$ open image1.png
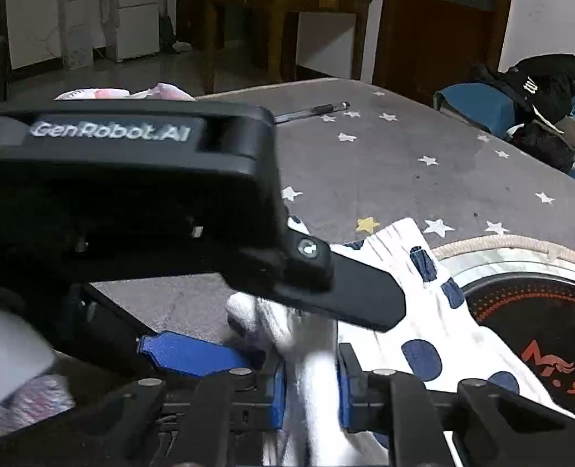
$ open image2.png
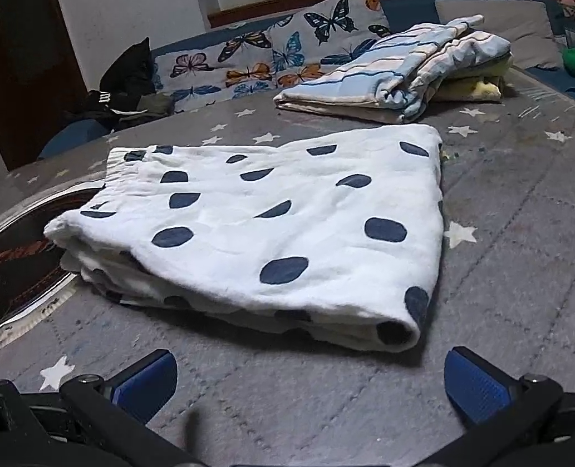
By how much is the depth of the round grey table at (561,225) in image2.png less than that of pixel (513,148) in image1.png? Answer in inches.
11.9 inches
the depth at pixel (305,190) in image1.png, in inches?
14.3 inches
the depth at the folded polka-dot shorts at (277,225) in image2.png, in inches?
8.0 inches
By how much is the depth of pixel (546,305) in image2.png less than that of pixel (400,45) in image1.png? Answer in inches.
87.5 inches
